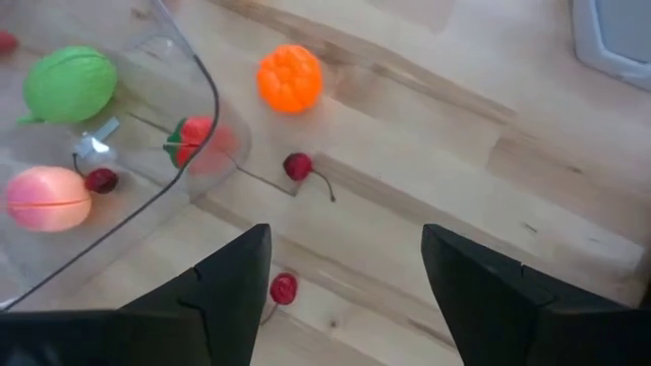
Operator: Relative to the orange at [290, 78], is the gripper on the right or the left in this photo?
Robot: right
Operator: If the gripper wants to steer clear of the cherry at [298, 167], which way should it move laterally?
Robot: right
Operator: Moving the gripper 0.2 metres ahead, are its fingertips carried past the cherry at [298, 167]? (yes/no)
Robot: Yes.
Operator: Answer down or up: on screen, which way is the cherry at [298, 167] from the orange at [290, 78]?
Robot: down
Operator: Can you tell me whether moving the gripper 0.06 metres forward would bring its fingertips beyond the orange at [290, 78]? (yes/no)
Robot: No.
